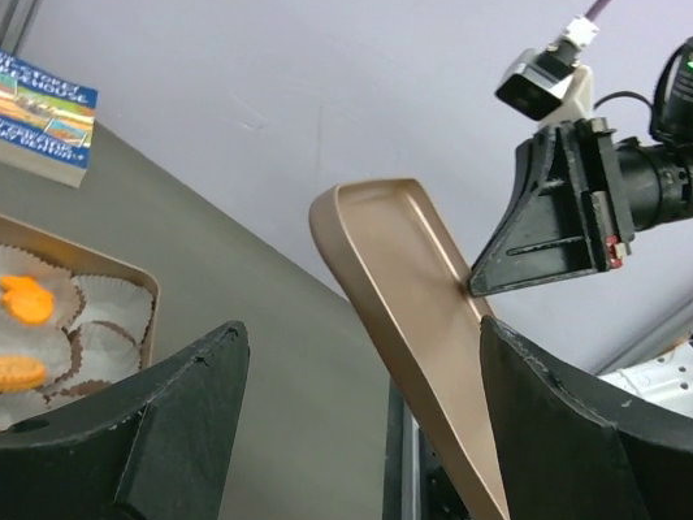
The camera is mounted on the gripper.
<question>Please verify whether the lens is less than 40 inches from the spot at (271, 414). (yes/no)</question>
<answer>Yes</answer>
<question>Estimate how far the spot at (276, 31) lies from the spot at (156, 56) in the physical scene. [inches] Roughly is fine. Digits only.</question>
<answer>7</answer>
<question>Of the spot at (674, 343) and the spot at (276, 31), which one is farther from the camera?</question>
<answer>spot at (674, 343)</answer>
